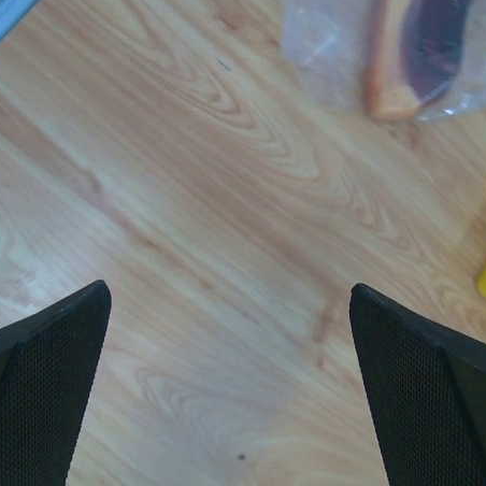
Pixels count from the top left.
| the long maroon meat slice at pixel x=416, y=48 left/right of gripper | right |
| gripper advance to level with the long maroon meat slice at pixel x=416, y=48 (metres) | 0.256 |
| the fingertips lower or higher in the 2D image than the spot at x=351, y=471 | higher |
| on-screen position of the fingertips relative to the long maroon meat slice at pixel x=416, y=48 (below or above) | below |
